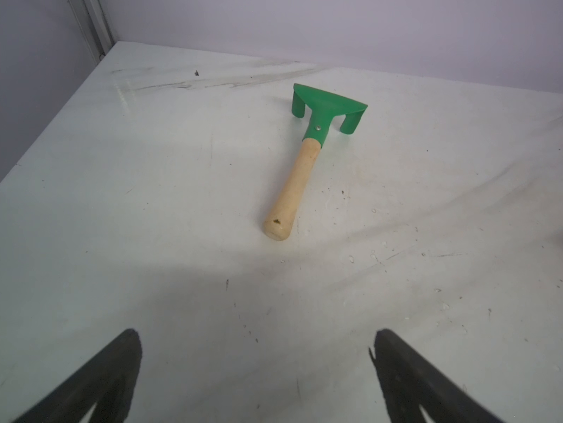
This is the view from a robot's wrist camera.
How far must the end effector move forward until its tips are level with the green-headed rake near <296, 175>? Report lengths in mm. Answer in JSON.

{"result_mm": 121}

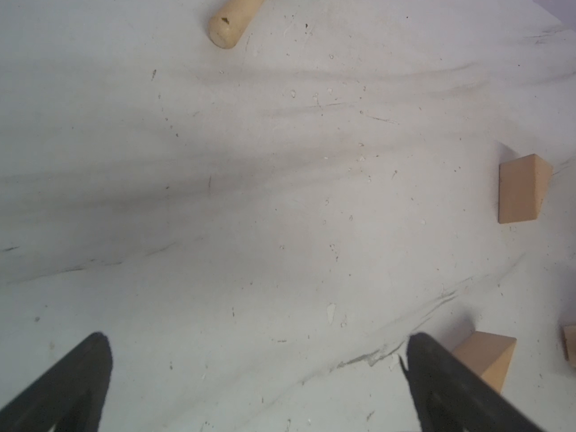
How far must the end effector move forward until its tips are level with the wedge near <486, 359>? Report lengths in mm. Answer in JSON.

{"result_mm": 68}

